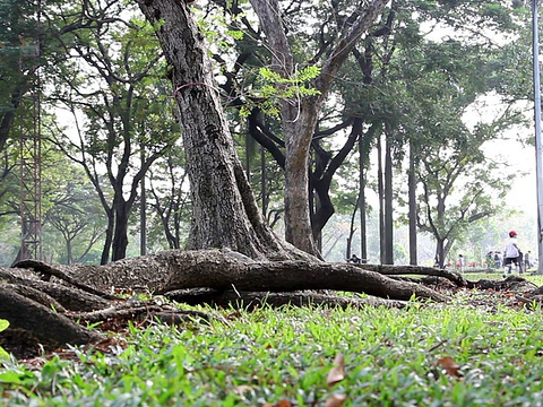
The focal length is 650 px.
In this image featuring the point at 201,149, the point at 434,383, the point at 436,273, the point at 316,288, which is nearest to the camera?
the point at 434,383

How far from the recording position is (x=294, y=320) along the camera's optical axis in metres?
4.33

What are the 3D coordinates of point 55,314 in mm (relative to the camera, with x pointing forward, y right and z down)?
(3330, -1104, 571)

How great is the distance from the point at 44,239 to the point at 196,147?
138 feet

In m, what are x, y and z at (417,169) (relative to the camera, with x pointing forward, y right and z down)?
(30.74, 6.99, -1.65)

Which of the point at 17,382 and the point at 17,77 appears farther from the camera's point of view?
the point at 17,77

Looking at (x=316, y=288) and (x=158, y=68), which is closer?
(x=316, y=288)

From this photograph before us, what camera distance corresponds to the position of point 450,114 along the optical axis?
74.4ft

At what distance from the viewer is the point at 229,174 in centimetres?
721

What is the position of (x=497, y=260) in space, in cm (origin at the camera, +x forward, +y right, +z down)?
(4553, 1599, 405)

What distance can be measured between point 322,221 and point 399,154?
5802 mm

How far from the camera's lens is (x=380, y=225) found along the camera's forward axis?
27.1m

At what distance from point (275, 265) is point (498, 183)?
31.8 meters

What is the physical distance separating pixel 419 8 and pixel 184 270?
16.6m

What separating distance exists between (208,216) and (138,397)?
17.1 feet

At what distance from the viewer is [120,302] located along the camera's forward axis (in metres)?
4.42

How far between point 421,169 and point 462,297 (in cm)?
2583

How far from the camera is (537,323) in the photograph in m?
3.89

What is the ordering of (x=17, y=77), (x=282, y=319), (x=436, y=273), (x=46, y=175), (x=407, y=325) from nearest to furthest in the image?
(x=407, y=325), (x=282, y=319), (x=436, y=273), (x=17, y=77), (x=46, y=175)

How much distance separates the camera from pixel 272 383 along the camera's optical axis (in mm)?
2205

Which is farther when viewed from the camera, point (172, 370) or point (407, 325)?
point (407, 325)

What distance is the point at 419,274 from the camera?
8.85 metres

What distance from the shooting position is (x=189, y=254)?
221 inches
